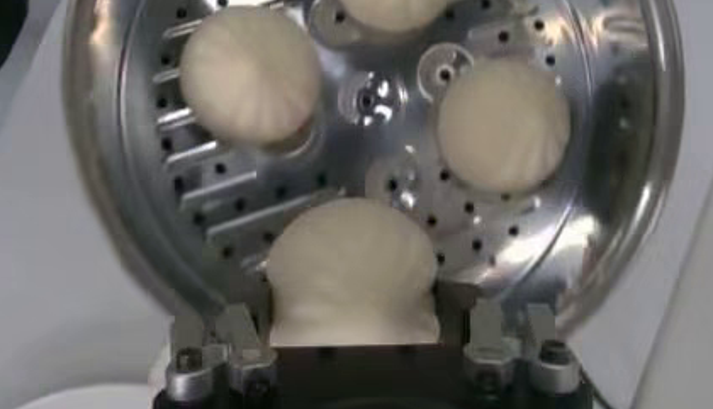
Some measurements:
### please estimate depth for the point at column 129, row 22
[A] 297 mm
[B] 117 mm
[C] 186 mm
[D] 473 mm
A

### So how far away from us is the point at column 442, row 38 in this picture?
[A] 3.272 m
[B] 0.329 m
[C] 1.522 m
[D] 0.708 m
B

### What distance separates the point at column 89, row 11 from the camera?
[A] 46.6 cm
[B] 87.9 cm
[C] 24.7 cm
C

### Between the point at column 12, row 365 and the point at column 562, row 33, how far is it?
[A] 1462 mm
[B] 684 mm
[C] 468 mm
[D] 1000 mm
C

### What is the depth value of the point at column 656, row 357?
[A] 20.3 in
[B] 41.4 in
A

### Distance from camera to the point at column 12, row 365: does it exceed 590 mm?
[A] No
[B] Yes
A

